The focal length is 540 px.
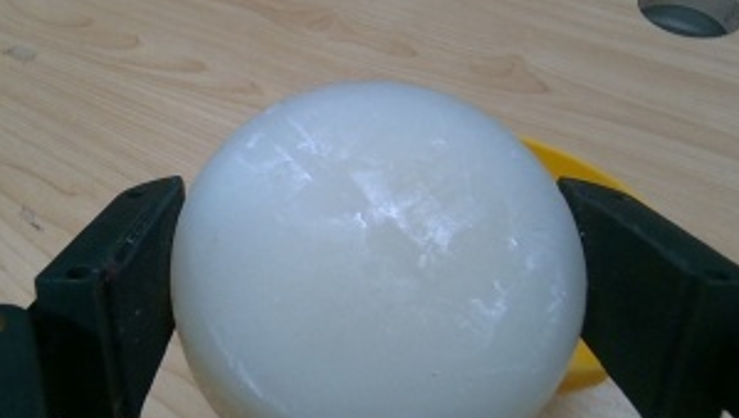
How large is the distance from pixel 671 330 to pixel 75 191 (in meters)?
0.240

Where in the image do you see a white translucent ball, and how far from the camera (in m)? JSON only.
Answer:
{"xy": [376, 290], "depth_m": 0.077}

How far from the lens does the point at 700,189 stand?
23.0cm

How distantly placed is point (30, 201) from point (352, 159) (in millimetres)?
216

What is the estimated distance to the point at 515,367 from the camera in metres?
0.078

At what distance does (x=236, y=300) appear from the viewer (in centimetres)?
7.7

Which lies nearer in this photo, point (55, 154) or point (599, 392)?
point (599, 392)

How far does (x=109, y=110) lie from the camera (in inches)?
10.41

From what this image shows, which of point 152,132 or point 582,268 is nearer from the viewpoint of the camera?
point 582,268

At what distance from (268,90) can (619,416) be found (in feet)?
0.665

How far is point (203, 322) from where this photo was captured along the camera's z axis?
0.078 m

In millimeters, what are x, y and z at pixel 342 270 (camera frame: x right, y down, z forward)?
(-4, 9, 77)

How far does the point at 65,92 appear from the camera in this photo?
27.3 cm

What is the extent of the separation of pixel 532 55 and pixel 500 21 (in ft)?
0.101

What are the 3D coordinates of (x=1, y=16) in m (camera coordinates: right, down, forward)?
(-0.232, -0.122, 0.314)

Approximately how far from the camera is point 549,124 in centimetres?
25.1

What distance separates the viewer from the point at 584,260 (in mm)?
95

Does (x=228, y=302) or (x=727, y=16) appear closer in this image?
(x=228, y=302)
